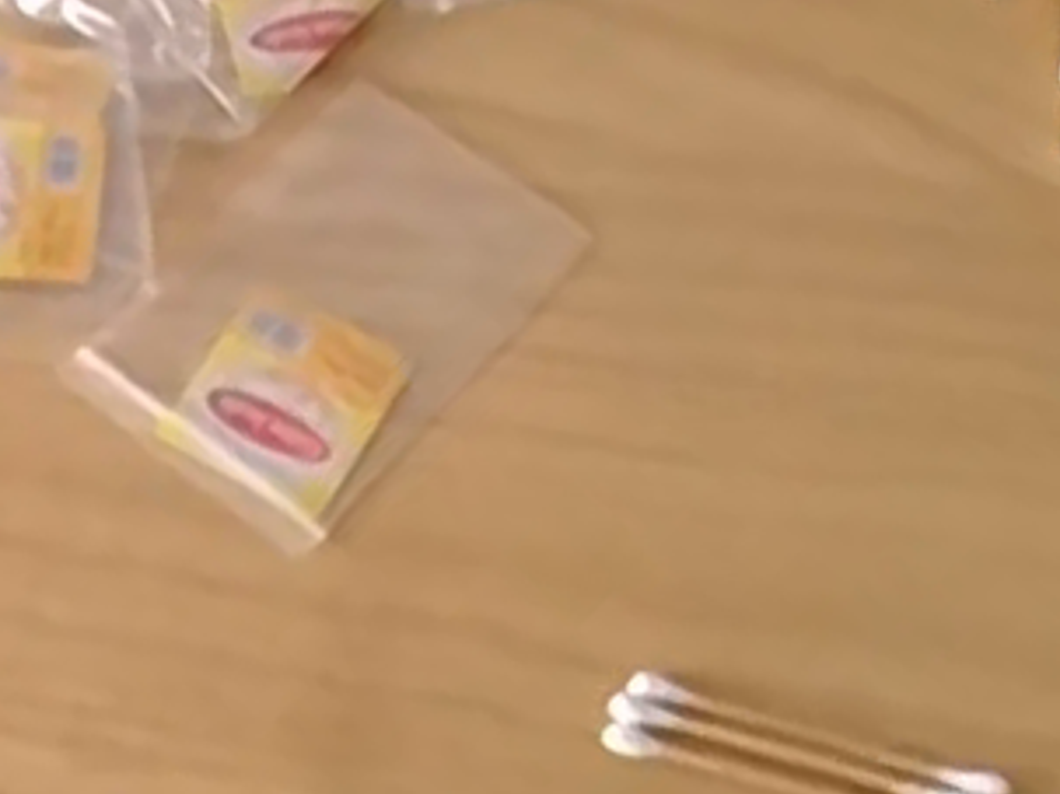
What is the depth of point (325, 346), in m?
0.432
